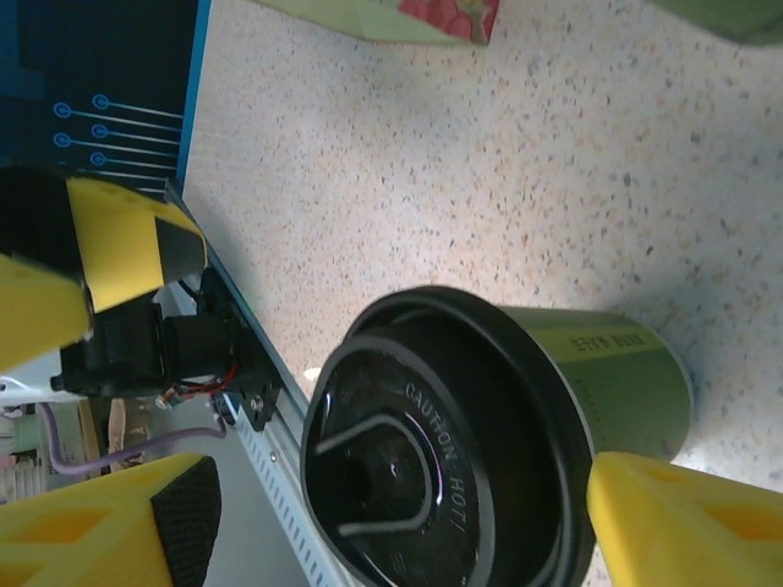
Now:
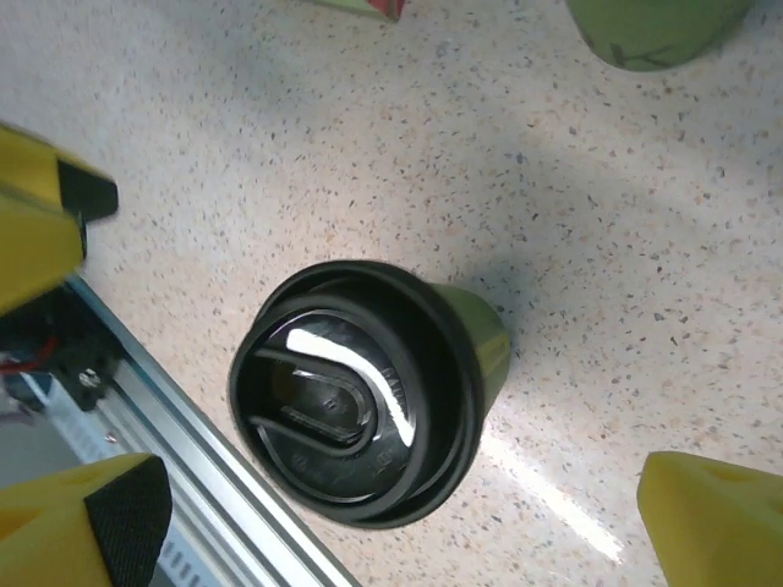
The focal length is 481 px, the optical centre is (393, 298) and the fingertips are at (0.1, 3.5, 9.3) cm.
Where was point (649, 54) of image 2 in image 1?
[770, 28]
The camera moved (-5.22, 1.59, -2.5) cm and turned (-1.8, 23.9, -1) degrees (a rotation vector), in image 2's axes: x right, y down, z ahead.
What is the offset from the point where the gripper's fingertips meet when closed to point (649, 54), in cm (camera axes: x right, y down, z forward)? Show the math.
Same point in image 1: (770, 28)
Lens distortion: small
Corrected for the turn = (770, 28) rotated by (1.8, -23.9, 1) degrees = (521, 66)
Parallax in x = 521 - 649 = -128 px
Pixels from centre = 521 - 393 = 128 px
Depth = (focal length * move right - pixels from centre * move ahead) / parallax = (481 * (-5.22) - 128 * (-2.5)) / (-128) = (-2510.82 - (-320)) / (-128) = -2190.82 / (-128) = 17.1 cm
Right of the camera: about 9.2 cm
Down from the camera: about -8.8 cm
From the fingertips = (right, down, depth) - fingertips = (9.2, -8.8, 17.1) - (0.1, 3.5, 9.3) = (9.1, -12.3, 7.8) cm
Between the fingers? no
